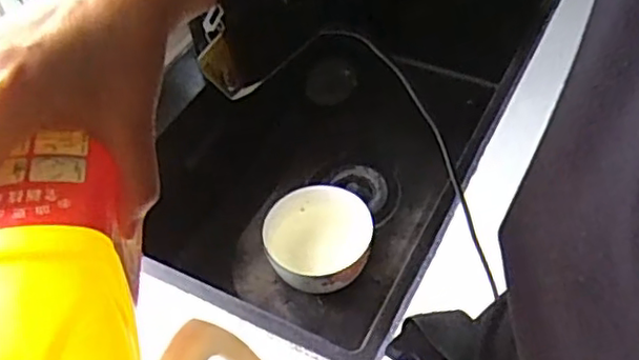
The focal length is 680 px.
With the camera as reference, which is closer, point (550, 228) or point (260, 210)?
point (550, 228)

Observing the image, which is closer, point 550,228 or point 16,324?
point 16,324

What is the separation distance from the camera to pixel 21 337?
24.1 centimetres

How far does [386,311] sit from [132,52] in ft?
1.458

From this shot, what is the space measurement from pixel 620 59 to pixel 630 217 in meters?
0.061

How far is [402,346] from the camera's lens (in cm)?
43.1

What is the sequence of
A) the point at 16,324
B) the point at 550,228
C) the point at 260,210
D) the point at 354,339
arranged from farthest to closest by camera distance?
1. the point at 260,210
2. the point at 354,339
3. the point at 550,228
4. the point at 16,324

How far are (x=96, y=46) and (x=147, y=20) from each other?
2.8cm

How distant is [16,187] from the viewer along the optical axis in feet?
0.940

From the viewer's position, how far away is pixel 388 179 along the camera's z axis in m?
1.034

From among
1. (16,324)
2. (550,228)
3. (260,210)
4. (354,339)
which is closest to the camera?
(16,324)

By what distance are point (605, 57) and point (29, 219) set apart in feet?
0.785

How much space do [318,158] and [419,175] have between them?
16.5 cm

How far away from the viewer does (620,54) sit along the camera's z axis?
0.255m

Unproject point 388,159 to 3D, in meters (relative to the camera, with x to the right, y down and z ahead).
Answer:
(0.105, -0.031, 1.025)

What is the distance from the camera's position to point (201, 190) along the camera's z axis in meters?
0.961

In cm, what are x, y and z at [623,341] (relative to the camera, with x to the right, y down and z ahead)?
(11.0, 5.8, 24.3)

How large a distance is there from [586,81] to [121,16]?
20.1cm

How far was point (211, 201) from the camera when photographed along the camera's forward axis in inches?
38.49

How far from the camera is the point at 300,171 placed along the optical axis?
3.277 feet

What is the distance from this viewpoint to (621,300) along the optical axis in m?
0.244

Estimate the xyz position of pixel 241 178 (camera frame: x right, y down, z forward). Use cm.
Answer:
(-11.2, -0.3, 97.4)
